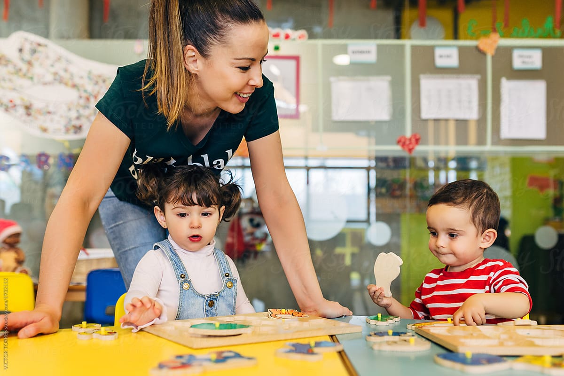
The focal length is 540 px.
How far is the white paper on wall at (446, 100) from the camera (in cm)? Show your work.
Opposite edges: (419, 97), (479, 97)
Real span ≈ 31.5 cm
Span in pixels = 479 − 419 = 60 px
Depth = focal length × real span / span in pixels = 540 × 31.5 / 60 = 283.5 cm
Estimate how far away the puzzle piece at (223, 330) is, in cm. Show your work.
Opposite edges: (189, 328), (251, 328)
Real span ≈ 8.0 cm
Span in pixels = 251 − 189 = 62 px
Depth = focal length × real span / span in pixels = 540 × 8.0 / 62 = 69.7 cm
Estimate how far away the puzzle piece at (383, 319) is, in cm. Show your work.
Opposite edges: (366, 317), (397, 322)
Real span ≈ 5.0 cm
Span in pixels = √((397 − 366)² + (322 − 317)²) = 31 px
Depth = focal length × real span / span in pixels = 540 × 5.0 / 31 = 87.1 cm
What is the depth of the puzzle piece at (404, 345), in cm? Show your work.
Opposite edges: (371, 344), (430, 344)
Real span ≈ 6.8 cm
Span in pixels = 430 − 371 = 59 px
Depth = focal length × real span / span in pixels = 540 × 6.8 / 59 = 62.2 cm
